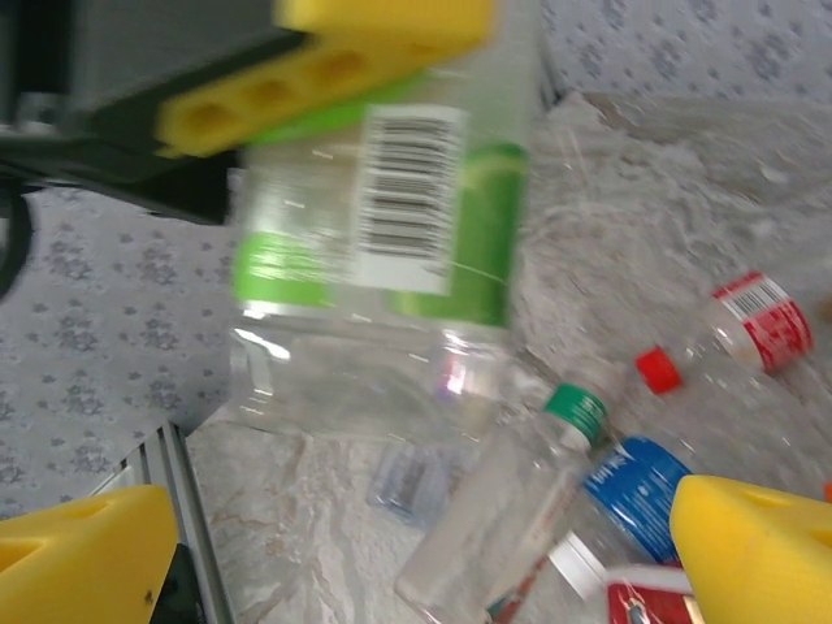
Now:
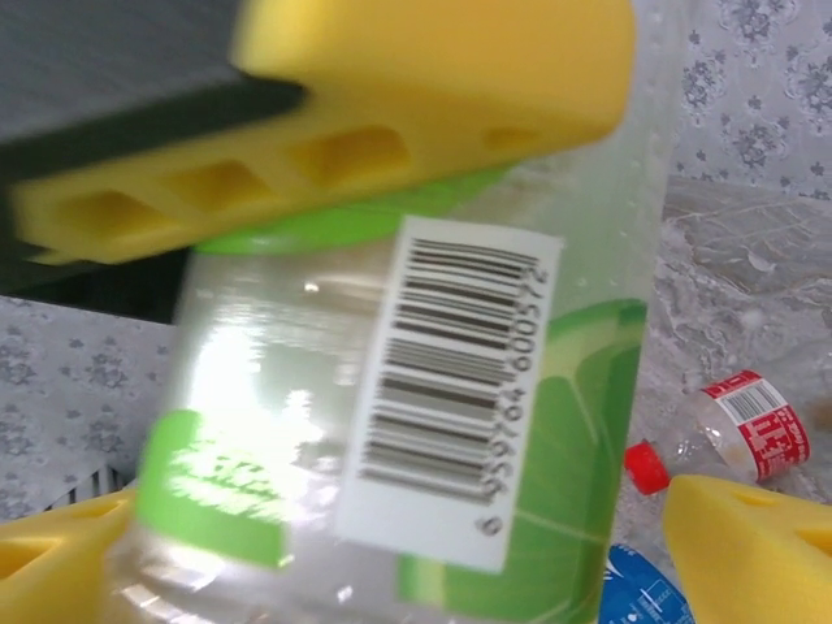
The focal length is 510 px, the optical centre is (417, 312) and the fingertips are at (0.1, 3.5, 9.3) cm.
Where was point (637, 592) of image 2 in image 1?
[648, 469]
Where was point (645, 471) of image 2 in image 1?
[657, 373]
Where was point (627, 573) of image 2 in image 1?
[640, 457]
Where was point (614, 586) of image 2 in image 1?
[627, 469]
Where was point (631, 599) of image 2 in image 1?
[642, 476]
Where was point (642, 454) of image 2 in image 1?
[655, 359]
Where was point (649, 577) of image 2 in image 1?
[659, 458]
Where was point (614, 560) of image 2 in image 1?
[628, 448]
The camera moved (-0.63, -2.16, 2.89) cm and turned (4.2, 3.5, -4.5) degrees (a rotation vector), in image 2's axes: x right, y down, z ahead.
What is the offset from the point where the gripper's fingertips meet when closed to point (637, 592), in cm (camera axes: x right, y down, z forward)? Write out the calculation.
In image 1: (648, 469)
Lens distortion: small
Corrected for the turn = (648, 469) rotated by (-4.2, -3.5, 4.5) degrees = (603, 523)
Parallax in y = 523 - 592 = -69 px
Pixels from centre = 523 - 312 = 211 px
Depth = (focal length × move down - pixels from centre × move ahead) / parallax = (510 × (-2.16) - 211 × 2.89) / (-69) = (-1101.6 - 609.79) / (-69) = -1711.39 / (-69) = 24.8 cm
Right of the camera ≈ 10.8 cm
Down from the camera ≈ 13.8 cm
From the fingertips = (right, down, depth) - fingertips = (10.8, 13.8, 24.8) - (0.1, 3.5, 9.3) = (10.7, 10.3, 15.5) cm
If I closed now, would that point be between the fingertips? no
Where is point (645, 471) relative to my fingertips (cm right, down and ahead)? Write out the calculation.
In image 1: (657, 373)
Lens distortion: small
Corrected for the turn = (657, 373) rotated by (-4.2, -3.5, 4.5) degrees = (616, 426)
Parallax in y = 426 - 471 = -45 px
Pixels from centre = 426 - 312 = 114 px
Depth = (focal length × move down - pixels from centre × move ahead) / parallax = (510 × (-2.16) - 114 × 2.89) / (-45) = (-1101.6 - 329.46) / (-45) = -1431.06 / (-45) = 31.8 cm
Right of the camera ≈ 14.4 cm
Down from the camera ≈ 10.0 cm
From the fingertips = (right, down, depth) - fingertips = (14.4, 10.0, 31.8) - (0.1, 3.5, 9.3) = (14.3, 6.5, 22.5) cm
If I closed now, would that point be between the fingertips? no
